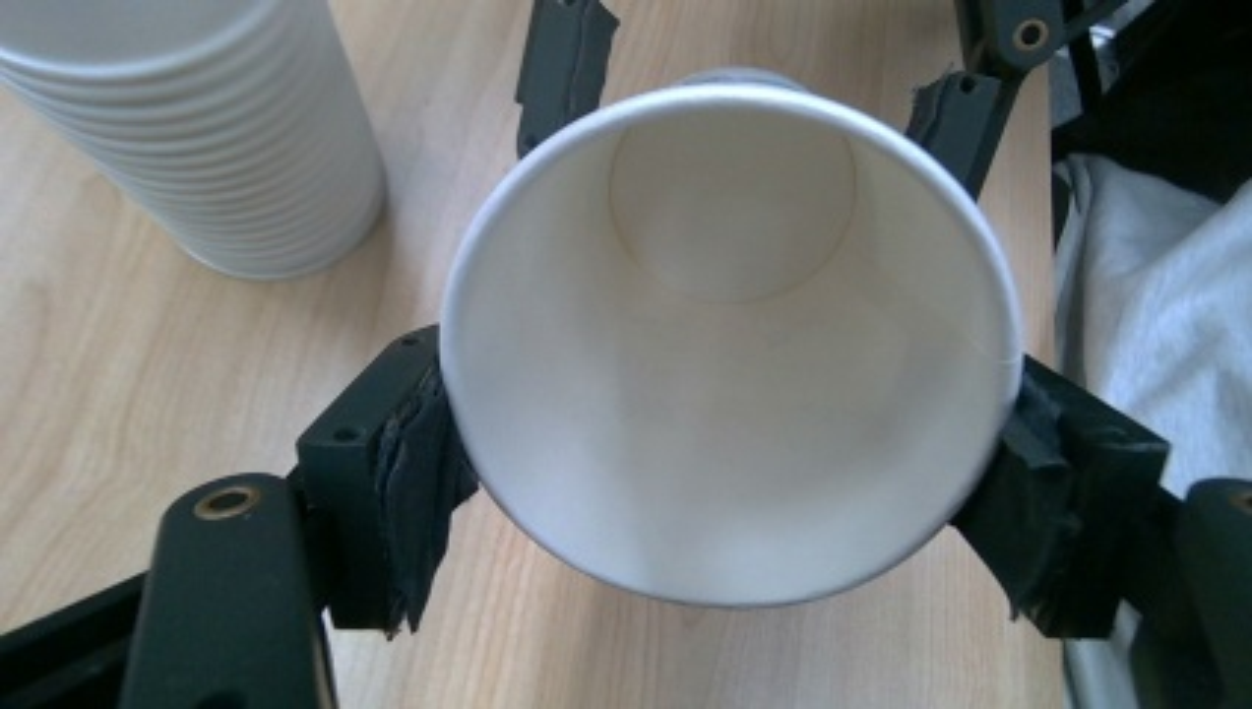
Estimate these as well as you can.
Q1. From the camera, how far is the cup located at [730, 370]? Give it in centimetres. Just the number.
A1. 12.9

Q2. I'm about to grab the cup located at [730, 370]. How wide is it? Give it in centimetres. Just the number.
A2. 6.9

